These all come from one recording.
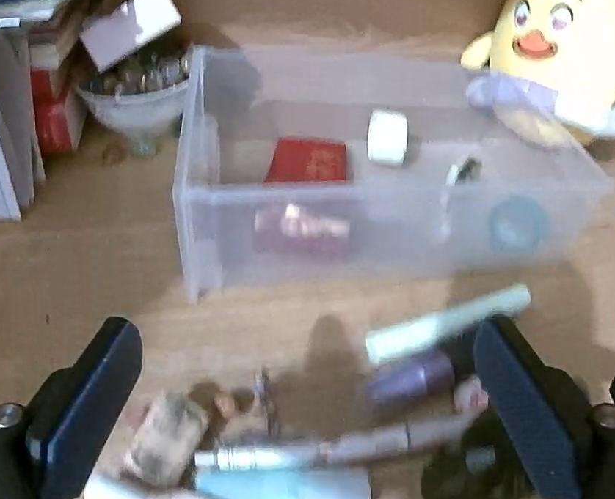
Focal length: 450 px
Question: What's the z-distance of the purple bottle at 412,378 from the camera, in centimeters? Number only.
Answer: 20.2

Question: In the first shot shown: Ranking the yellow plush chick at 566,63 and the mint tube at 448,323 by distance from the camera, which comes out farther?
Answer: yellow plush chick

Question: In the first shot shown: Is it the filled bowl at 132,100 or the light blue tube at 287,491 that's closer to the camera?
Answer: light blue tube

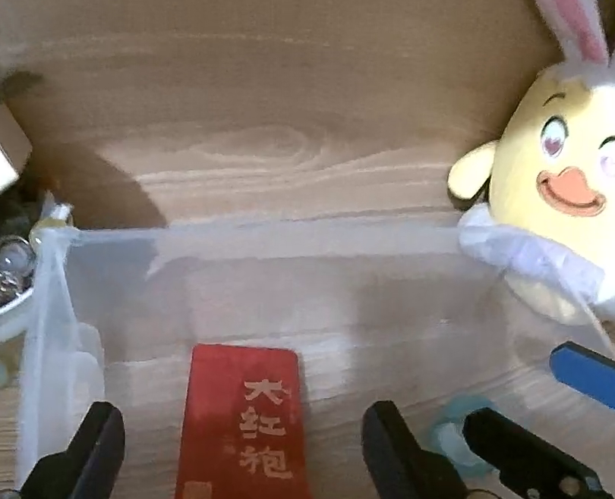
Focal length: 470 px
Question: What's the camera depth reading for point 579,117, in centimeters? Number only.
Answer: 25.3

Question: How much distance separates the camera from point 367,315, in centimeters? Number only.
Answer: 26.0

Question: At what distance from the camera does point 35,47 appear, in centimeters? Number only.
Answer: 19.0

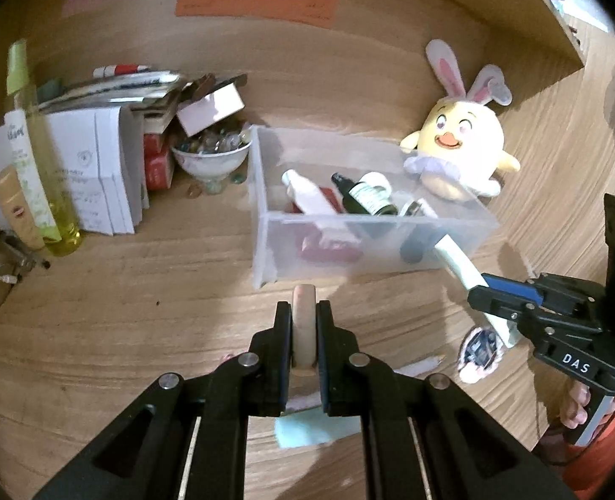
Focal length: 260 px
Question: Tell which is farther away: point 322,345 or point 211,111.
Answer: point 211,111

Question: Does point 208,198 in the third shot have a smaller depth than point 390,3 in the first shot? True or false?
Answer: true

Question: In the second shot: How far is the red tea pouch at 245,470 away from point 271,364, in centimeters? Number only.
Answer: 6.4

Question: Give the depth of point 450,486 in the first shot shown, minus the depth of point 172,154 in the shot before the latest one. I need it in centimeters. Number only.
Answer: -11.5

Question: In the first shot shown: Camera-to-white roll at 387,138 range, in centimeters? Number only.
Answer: 32.0

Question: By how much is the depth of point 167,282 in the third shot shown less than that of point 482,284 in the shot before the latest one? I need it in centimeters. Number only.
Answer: 8.3

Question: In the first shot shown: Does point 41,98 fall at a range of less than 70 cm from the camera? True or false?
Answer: true

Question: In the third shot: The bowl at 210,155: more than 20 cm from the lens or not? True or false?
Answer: true

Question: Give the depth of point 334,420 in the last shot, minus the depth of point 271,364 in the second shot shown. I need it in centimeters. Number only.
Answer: -9.0

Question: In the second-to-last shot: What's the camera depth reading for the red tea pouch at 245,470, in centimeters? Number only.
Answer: 17.1

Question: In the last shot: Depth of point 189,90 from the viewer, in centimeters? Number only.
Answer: 25.4

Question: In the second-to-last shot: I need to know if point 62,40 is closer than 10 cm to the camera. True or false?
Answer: false

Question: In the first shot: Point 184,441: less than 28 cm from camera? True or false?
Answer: true

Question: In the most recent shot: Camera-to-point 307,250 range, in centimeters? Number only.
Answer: 19.6

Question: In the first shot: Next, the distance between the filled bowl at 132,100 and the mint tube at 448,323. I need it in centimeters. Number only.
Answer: 25.2

